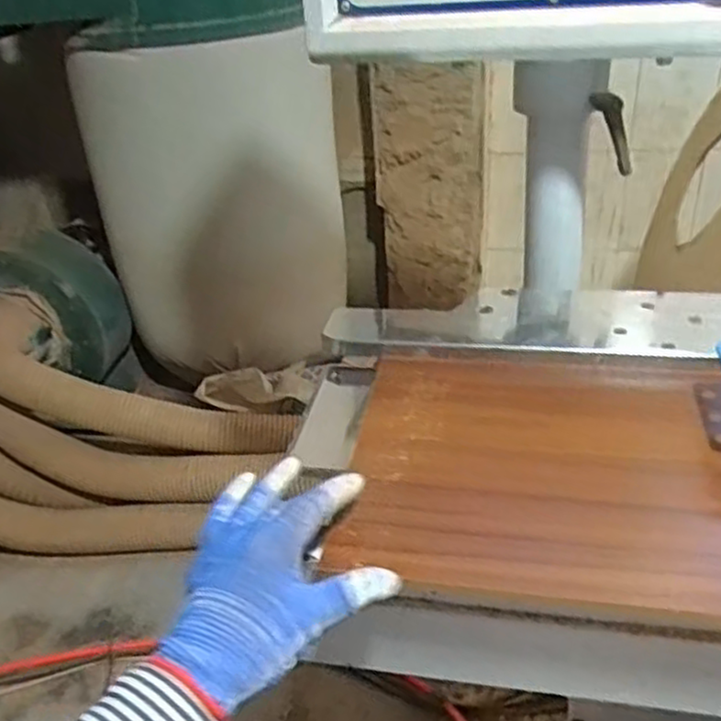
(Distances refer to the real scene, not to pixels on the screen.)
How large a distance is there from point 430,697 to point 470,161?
1341 millimetres

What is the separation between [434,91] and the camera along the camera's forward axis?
1.89 meters

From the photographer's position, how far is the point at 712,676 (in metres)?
0.44

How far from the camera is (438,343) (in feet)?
2.02

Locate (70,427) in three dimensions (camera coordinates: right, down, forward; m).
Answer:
(-0.699, 0.160, 1.764)

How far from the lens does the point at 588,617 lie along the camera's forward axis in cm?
44.2

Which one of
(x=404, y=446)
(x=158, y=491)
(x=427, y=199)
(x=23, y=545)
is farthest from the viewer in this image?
(x=427, y=199)

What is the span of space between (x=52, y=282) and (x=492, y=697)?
53.56 inches

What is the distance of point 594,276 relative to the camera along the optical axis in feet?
7.63

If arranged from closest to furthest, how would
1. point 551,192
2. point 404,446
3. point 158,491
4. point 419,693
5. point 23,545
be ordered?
1. point 404,446
2. point 551,192
3. point 419,693
4. point 23,545
5. point 158,491

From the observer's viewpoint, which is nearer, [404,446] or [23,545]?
[404,446]

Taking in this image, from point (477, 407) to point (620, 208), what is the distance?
186.1 cm

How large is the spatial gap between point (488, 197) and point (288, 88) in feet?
2.14

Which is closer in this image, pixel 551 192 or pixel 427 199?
pixel 551 192

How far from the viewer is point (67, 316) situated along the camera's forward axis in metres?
1.82

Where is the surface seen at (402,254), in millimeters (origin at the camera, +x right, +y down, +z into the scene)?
(120, -304, 2100)

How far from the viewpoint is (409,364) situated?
609mm

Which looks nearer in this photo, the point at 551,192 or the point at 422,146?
the point at 551,192

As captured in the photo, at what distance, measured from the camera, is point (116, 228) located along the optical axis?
187.2 cm

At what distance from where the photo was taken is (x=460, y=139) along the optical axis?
197.1 centimetres

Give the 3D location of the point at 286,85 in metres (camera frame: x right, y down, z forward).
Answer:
(-0.171, -0.637, 1.700)

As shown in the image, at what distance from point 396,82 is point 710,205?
943 mm

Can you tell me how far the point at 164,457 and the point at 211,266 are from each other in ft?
1.61
